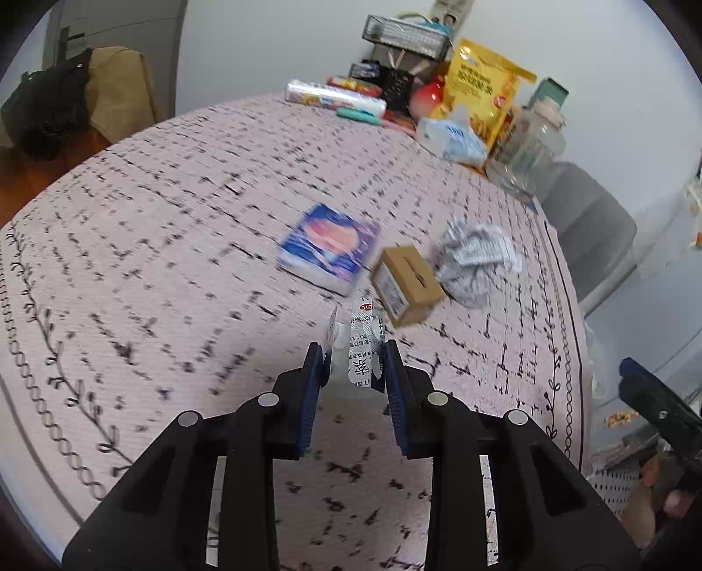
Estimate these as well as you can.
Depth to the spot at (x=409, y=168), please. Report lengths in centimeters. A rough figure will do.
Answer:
Approximately 36 cm
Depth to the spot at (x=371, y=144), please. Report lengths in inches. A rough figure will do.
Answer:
Approximately 15 in
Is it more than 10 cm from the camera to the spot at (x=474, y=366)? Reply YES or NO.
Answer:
YES
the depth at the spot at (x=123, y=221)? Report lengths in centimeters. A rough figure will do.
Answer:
Approximately 16 cm
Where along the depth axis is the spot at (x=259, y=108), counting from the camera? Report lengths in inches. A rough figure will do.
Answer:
Approximately 15 in
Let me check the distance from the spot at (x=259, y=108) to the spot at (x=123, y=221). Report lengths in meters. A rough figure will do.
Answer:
Approximately 0.34 m
